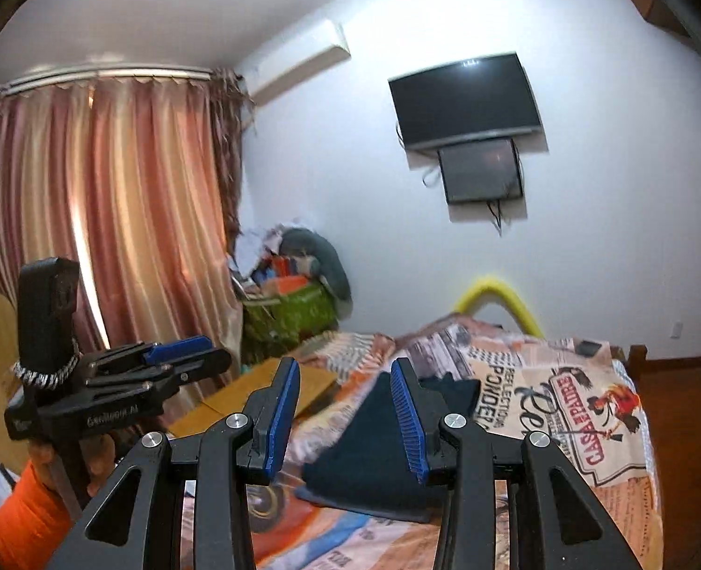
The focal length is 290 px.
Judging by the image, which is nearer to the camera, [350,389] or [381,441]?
[381,441]

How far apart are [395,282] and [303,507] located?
4.768 ft

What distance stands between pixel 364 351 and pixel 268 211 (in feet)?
4.786

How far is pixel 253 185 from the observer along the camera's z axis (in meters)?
2.128

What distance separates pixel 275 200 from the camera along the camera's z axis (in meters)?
2.050

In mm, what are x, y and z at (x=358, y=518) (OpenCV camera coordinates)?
(15, 347, 326)

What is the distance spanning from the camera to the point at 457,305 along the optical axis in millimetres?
1540

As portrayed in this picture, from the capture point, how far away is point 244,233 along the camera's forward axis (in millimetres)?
2104

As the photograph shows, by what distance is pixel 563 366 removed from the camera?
55.0 centimetres

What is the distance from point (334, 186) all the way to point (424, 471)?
1835 millimetres

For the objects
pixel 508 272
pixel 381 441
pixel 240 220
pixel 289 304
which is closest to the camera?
pixel 381 441

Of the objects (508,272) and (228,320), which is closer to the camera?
(508,272)

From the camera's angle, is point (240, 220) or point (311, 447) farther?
point (240, 220)

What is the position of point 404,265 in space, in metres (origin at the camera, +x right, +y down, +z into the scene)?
(0.319, -0.118, 1.674)

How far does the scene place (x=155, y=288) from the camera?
1.374m

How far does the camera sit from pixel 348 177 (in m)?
1.697

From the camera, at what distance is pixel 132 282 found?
1251 millimetres

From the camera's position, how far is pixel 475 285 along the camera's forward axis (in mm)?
1475

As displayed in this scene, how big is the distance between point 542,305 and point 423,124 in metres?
1.140

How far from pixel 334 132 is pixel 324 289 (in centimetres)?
103.7

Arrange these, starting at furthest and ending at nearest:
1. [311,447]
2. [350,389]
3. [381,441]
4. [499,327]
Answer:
[350,389] > [499,327] > [311,447] > [381,441]

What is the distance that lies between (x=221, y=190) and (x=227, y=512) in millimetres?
2241

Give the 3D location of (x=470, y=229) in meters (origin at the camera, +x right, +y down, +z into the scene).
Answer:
(0.636, -0.298, 1.420)
